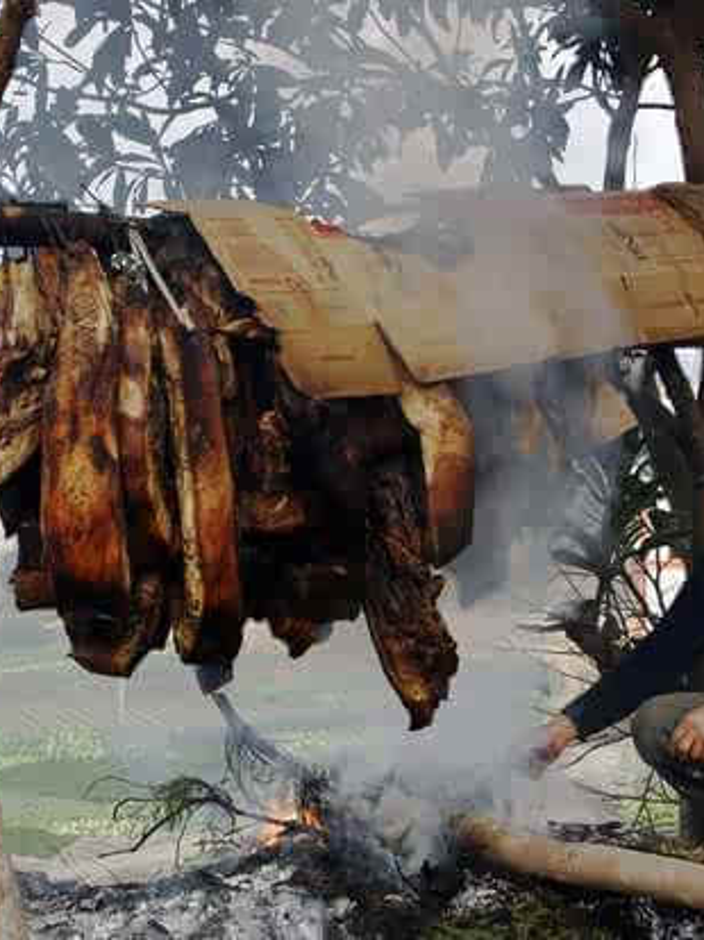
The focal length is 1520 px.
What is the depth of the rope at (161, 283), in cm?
382.3
